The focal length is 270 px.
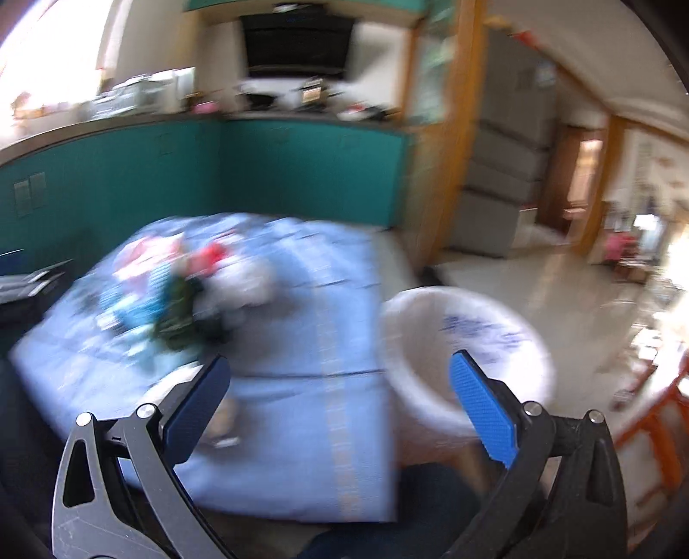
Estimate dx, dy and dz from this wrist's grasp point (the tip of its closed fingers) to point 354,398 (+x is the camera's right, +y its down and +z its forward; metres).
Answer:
(0.011, 0.078, 0.106)

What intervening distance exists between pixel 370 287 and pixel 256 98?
1828mm

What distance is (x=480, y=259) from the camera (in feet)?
6.00

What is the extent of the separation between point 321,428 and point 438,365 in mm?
342

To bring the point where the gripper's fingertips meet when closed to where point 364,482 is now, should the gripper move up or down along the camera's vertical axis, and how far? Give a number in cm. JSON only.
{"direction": "down", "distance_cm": 12.4}

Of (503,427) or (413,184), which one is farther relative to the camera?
(413,184)

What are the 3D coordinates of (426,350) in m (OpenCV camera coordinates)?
(0.161, 0.136, 0.473)

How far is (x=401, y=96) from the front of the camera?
169.2 centimetres

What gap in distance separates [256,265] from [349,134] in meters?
1.56

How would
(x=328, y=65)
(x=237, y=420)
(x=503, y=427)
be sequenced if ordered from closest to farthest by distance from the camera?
(x=503, y=427) → (x=237, y=420) → (x=328, y=65)

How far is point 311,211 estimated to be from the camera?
1.84m

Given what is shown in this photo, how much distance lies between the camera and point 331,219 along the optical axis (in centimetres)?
188.1

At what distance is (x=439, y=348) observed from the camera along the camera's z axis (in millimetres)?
471

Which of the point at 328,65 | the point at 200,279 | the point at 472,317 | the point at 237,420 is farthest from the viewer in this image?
the point at 328,65

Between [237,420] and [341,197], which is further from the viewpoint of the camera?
[341,197]

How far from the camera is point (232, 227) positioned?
1.668 ft

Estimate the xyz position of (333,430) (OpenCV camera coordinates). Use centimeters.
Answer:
(-0.7, 13.2, 20.4)

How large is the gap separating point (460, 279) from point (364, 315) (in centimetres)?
137.2

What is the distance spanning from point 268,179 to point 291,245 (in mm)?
1420

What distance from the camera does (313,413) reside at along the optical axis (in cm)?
21.5

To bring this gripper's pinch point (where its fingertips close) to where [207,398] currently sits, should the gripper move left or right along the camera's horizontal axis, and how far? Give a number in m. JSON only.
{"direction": "left", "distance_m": 0.052}

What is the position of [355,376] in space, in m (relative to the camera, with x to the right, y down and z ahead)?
(0.015, 0.100, 0.258)

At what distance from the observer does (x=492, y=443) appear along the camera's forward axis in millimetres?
66

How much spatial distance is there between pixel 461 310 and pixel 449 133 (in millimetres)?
1007

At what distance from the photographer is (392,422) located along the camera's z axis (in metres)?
0.22

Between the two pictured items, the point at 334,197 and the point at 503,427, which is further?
the point at 334,197

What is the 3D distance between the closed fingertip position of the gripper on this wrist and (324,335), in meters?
0.18
